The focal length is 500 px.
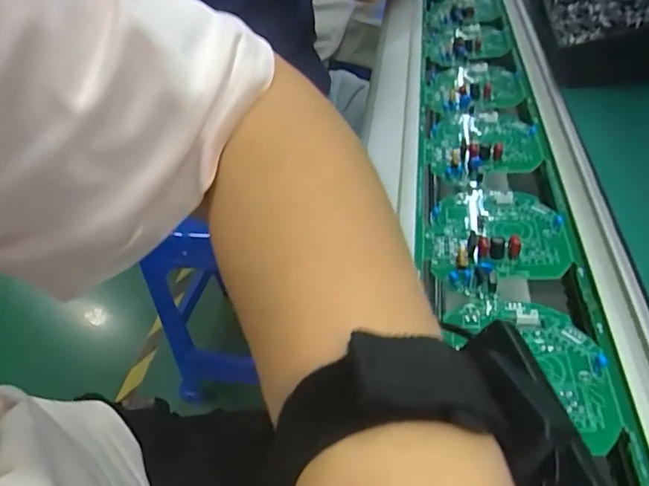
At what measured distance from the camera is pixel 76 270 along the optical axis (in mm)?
212

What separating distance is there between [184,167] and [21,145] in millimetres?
54

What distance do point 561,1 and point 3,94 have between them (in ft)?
1.686

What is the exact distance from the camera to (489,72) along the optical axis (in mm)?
496

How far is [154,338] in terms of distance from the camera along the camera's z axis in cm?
126.3

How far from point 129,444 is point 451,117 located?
37.5 centimetres

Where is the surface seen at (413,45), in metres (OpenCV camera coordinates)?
(0.114, -0.253, 0.647)

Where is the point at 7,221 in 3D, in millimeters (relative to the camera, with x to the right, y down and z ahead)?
(-110, -8, 174)

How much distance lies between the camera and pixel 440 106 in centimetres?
45.4

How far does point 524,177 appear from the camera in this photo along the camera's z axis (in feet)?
1.360

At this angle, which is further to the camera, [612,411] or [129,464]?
[129,464]

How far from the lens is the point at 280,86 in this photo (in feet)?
0.670

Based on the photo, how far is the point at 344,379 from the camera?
127mm

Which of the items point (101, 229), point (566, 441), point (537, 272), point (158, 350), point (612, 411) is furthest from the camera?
point (158, 350)

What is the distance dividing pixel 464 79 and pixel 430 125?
0.097 metres

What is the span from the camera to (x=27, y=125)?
149mm

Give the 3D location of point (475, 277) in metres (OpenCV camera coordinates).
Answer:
(0.087, 0.020, 0.292)

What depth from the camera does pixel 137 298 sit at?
116.0 cm

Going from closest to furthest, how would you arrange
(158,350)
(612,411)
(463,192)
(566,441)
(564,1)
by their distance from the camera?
1. (566,441)
2. (612,411)
3. (463,192)
4. (564,1)
5. (158,350)

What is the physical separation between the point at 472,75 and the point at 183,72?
39.0 cm

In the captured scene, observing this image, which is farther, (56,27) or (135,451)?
(135,451)

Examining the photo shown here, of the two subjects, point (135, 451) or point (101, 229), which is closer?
point (101, 229)

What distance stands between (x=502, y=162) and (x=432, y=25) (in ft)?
0.979
